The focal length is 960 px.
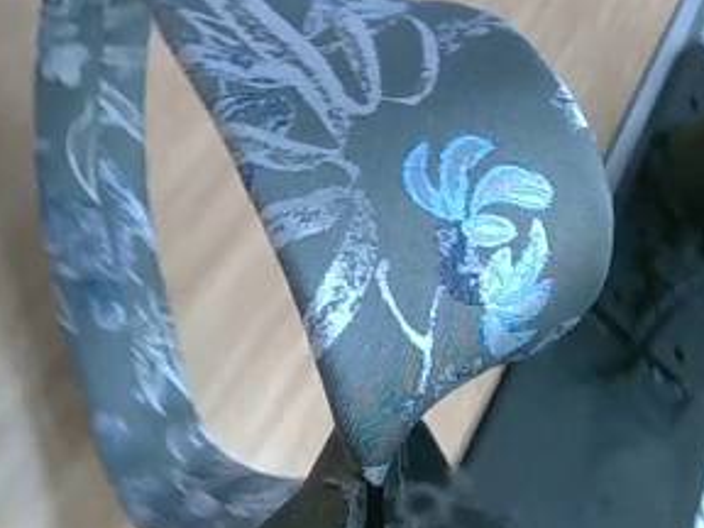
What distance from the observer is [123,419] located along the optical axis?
259 mm

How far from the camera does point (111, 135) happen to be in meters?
0.241

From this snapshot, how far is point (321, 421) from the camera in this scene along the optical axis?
0.314 m

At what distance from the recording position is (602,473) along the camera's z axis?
1.194ft

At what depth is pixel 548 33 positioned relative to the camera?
1.494 ft

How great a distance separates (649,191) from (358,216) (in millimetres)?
335

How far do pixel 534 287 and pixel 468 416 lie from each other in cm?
22.1

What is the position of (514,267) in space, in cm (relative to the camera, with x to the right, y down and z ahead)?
(2.2, 0.1, 13.0)

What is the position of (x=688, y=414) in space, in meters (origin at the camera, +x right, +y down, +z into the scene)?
(0.144, 0.064, 0.401)

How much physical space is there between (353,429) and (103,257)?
155 mm

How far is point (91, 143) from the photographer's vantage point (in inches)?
9.44

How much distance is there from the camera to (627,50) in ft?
1.595

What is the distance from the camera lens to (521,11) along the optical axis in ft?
1.475

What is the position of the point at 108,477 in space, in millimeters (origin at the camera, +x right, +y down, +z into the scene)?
(-65, 58, 260)

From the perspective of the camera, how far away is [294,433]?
30.6 cm
